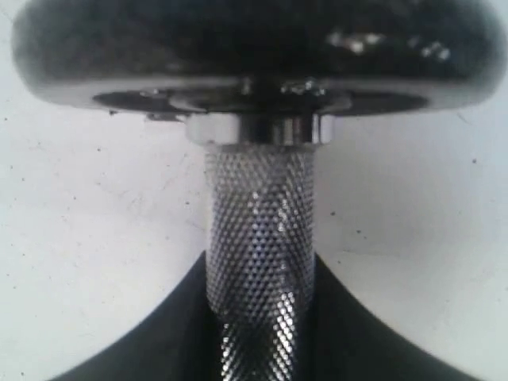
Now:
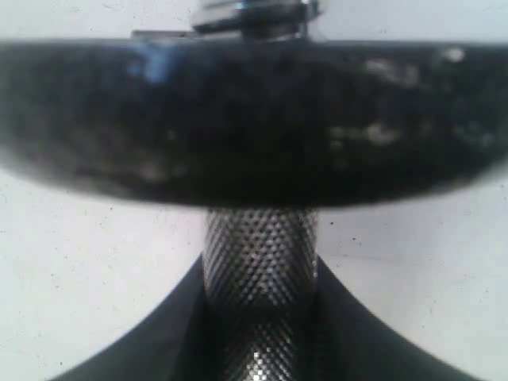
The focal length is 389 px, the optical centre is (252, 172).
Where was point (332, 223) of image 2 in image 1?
[333, 213]
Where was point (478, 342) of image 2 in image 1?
[495, 346]
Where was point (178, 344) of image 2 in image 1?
on the gripper
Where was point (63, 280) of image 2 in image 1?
[23, 279]
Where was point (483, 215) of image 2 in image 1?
[507, 205]
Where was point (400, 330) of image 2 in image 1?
[409, 334]
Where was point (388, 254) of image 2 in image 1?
[397, 249]
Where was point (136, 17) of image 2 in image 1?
out of view
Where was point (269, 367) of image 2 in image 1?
out of view
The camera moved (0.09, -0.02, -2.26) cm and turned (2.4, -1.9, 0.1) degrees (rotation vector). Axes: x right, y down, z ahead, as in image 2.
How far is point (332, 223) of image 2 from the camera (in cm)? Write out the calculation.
In image 1: (333, 213)
Lens distortion: small
Without the rotation = (333, 213) rotated by (-2.4, 1.9, -0.1) degrees = (347, 230)
Parallax in x = 347 - 332 = 15 px
Pixels from centre = 347 - 252 = 95 px
Depth = (focal length * move right - pixels from centre * move ahead) / parallax = (389 * 0.09 - 95 * (-2.26)) / 15 = (35.01 - (-214.7)) / 15 = 249.71 / 15 = 16.6 cm
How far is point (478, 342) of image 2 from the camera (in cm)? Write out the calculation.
In image 1: (495, 346)
Lens distortion: small
Without the rotation = (495, 346) rotated by (-2.4, 1.9, -0.1) degrees = (519, 370)
Parallax in x = 519 - 478 = 41 px
Pixels from centre = 519 - 252 = 267 px
Depth = (focal length * move right - pixels from centre * move ahead) / parallax = (389 * 0.09 - 267 * (-2.26)) / 41 = (35.01 - (-603.42)) / 41 = 638.43 / 41 = 15.6 cm
